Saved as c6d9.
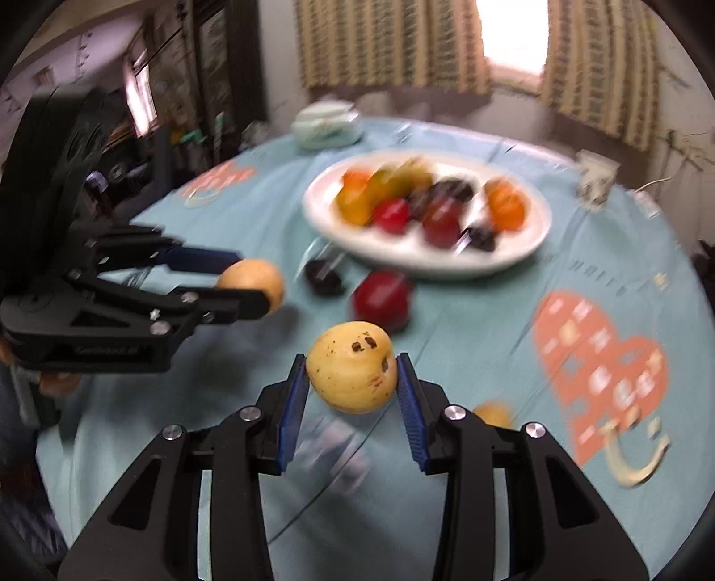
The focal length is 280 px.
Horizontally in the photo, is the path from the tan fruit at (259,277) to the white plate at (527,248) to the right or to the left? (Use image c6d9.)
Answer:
right
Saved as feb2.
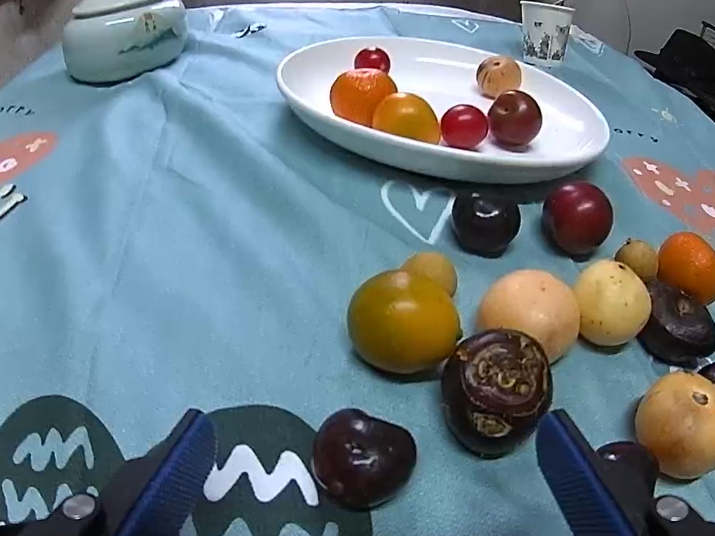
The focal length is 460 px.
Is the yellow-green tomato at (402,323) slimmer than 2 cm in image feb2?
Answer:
no
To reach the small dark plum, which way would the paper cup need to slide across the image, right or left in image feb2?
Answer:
left
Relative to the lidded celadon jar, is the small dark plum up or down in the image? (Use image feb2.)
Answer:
down
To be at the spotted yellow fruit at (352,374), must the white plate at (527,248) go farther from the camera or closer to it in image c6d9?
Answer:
closer
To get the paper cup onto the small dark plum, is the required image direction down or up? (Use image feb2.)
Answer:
down
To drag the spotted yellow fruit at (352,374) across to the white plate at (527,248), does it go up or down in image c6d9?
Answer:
up
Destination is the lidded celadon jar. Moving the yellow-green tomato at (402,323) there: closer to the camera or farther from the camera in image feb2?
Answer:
farther
